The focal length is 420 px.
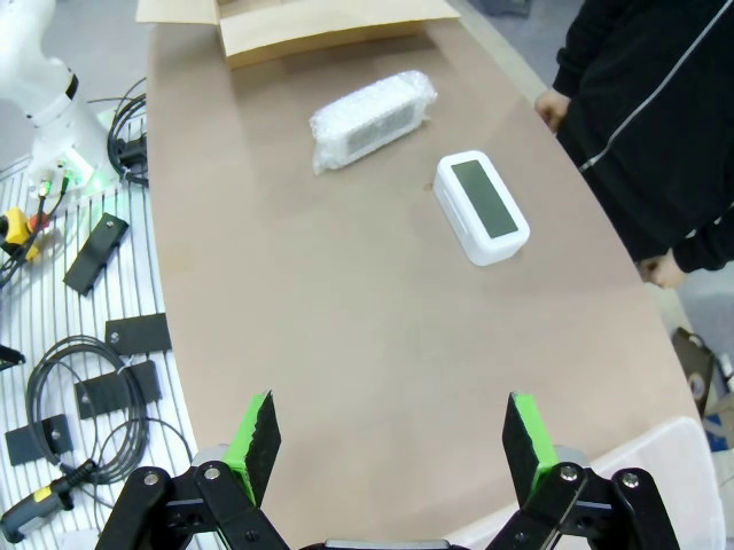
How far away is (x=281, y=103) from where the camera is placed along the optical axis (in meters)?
0.58

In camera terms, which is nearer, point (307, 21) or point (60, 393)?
point (307, 21)

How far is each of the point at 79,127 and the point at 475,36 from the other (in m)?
2.02

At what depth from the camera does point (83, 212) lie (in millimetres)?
654

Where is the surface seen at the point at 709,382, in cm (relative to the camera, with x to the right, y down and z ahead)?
(149.3, 42.7, 134.1)

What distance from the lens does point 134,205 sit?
667 mm

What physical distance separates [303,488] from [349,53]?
0.65m

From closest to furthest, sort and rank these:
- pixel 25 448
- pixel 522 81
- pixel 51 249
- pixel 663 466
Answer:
pixel 663 466
pixel 25 448
pixel 51 249
pixel 522 81

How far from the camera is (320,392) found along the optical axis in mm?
425

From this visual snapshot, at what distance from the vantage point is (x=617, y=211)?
0.60m

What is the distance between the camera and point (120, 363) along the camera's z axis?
532 mm

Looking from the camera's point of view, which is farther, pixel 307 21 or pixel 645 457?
pixel 307 21

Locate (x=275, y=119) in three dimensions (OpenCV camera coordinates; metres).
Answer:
(-0.133, -0.239, 0.562)

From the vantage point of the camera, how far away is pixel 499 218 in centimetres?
46.1

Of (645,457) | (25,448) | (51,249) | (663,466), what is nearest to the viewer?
(663,466)

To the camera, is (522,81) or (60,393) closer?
(60,393)

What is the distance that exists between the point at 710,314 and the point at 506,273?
181.5cm

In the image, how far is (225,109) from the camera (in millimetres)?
570

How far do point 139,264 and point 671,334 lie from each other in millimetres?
1911

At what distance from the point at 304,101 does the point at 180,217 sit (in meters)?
0.25

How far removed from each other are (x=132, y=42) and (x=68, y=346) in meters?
2.11

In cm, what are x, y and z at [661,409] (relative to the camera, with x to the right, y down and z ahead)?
(37.9, 16.2, 42.6)

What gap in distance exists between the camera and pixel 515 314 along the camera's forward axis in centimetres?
46.7
